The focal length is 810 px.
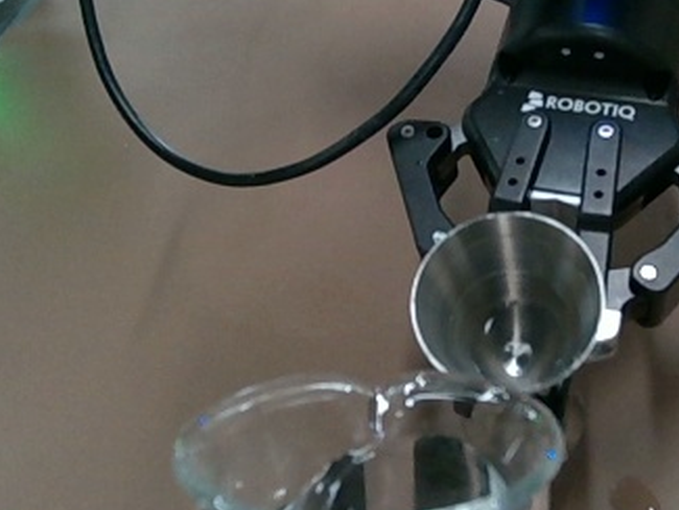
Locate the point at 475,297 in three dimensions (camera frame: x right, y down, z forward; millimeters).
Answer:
(40, 12, 233)

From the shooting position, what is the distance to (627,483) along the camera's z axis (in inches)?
12.48

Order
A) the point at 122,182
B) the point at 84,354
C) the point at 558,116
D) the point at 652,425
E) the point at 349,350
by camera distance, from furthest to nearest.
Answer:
the point at 122,182, the point at 84,354, the point at 349,350, the point at 652,425, the point at 558,116

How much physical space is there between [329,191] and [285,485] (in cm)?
34.4

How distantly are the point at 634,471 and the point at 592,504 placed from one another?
0.022 m

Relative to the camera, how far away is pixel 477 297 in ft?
0.764

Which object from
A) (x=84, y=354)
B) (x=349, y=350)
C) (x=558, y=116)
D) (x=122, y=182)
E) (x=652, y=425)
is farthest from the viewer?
(x=122, y=182)

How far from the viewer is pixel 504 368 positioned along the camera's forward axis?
0.228 m

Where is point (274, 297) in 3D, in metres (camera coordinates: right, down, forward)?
(-0.033, 0.022, 0.445)

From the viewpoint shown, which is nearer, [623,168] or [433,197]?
[623,168]

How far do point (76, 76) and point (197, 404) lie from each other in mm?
357

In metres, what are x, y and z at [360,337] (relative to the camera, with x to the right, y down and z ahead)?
(0.012, 0.041, 0.409)

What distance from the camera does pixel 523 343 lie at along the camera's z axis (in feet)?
0.751

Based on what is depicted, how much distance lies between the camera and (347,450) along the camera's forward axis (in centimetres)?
15.8

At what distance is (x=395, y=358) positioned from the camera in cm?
39.5

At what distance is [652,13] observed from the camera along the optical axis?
0.255 metres

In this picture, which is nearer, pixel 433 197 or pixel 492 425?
pixel 492 425

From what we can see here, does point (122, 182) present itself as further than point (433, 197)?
Yes

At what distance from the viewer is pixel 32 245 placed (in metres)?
0.545

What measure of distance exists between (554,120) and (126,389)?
0.913ft

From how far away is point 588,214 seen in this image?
237mm

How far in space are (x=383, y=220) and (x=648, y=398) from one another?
179 millimetres

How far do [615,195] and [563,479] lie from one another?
0.141 metres
